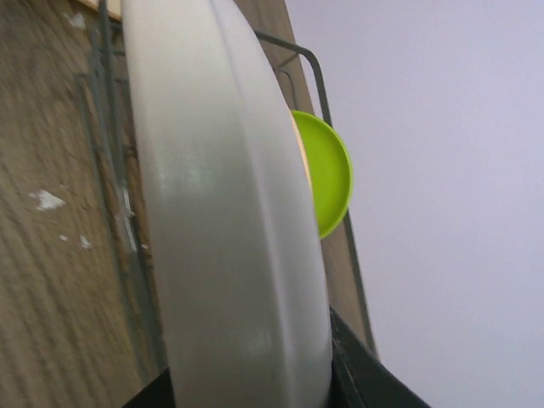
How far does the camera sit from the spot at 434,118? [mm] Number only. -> 475
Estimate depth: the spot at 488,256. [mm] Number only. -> 481
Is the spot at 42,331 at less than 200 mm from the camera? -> No.
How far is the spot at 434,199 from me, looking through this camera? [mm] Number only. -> 505
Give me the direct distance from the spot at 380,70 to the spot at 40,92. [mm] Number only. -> 441
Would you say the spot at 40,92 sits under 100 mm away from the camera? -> No.
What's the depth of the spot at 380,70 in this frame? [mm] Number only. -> 502
